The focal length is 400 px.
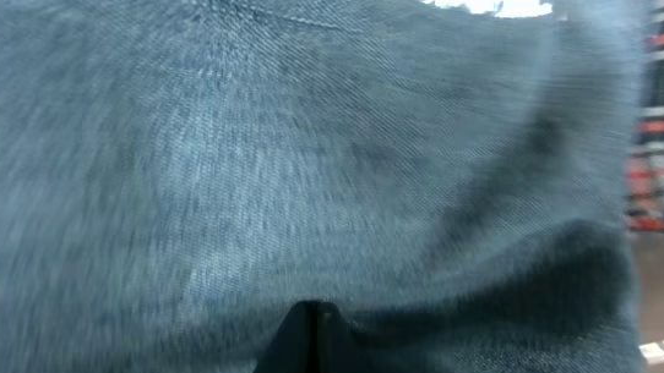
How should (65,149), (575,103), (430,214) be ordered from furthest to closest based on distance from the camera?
(575,103)
(430,214)
(65,149)

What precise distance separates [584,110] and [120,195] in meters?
0.174

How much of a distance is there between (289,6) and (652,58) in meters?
0.143

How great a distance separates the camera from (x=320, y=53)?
133 mm

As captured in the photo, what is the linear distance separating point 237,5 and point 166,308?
9.6 centimetres

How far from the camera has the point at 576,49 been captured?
160mm

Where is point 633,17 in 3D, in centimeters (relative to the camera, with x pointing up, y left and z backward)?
(6.7, -12.0, -15.9)

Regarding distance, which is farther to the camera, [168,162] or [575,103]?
[575,103]

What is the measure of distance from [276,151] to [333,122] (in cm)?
2.2

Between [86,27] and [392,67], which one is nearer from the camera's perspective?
[86,27]

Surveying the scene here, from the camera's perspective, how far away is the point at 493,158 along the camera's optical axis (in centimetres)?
14.5

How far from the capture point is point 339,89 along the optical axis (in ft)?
0.441

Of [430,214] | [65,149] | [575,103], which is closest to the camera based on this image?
[65,149]

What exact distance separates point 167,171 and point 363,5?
0.283 ft

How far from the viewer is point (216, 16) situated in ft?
0.411

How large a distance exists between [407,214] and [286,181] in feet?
0.139

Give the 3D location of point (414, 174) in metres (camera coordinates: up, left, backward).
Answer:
(0.004, -0.028, -0.139)

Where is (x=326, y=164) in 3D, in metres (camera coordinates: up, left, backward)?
(0.007, 0.002, -0.130)

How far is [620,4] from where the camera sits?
0.522ft

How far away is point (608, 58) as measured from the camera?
162 mm

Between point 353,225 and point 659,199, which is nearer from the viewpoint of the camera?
point 353,225

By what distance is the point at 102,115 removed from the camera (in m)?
0.118

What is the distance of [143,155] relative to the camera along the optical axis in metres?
0.121
